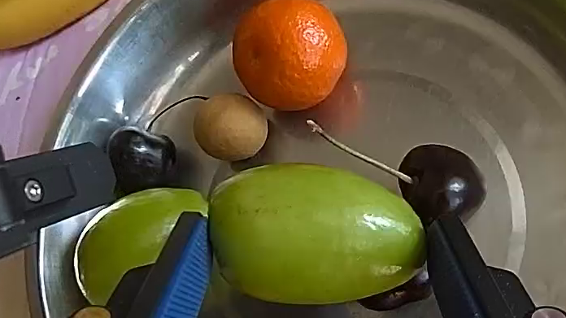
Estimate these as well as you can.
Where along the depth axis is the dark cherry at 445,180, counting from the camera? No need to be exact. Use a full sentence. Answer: Seen from the camera, the dark cherry at 445,180 lies at a depth of 14 centimetres.
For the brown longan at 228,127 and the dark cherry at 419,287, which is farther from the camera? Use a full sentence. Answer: As for the brown longan at 228,127 and the dark cherry at 419,287, the farther away is the brown longan.
